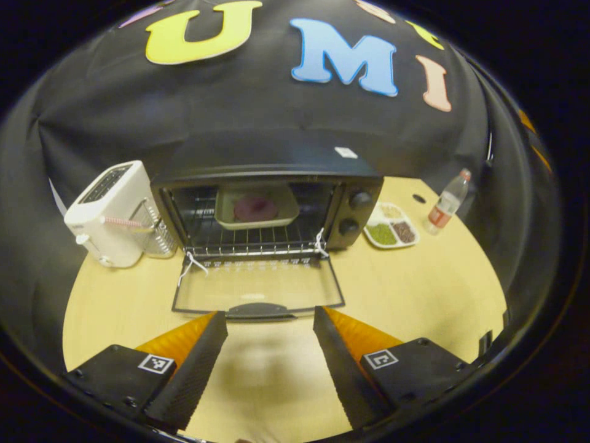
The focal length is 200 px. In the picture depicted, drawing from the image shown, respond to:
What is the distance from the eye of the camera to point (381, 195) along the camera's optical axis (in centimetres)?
58.8

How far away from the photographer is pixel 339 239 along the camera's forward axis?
0.36 m

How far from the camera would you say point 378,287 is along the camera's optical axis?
33.7cm

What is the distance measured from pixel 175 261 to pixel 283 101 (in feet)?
1.75

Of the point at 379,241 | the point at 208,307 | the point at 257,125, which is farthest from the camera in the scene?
the point at 257,125

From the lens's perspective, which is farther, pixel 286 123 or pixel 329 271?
pixel 286 123

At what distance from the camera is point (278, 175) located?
248mm

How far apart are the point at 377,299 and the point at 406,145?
0.63m

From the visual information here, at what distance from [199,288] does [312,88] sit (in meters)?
0.62

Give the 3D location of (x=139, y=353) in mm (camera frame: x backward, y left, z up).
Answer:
(-50, 71, -73)

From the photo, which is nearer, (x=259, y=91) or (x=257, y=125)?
(x=259, y=91)

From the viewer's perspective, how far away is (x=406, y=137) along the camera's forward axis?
58.5cm

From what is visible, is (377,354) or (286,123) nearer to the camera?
(377,354)

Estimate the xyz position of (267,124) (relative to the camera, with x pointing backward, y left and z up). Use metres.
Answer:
(-0.497, 0.067, 0.316)

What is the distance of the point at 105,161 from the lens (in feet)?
1.31

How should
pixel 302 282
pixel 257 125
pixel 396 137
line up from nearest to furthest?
pixel 302 282, pixel 257 125, pixel 396 137

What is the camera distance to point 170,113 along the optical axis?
0.39 metres

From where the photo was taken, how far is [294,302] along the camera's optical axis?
0.30 m

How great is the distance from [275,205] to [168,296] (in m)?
0.30

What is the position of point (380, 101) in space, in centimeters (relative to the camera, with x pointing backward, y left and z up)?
(-47.6, -29.7, 43.3)

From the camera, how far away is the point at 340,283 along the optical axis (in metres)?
0.34

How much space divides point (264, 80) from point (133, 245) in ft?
1.85

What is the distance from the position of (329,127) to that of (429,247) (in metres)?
0.48
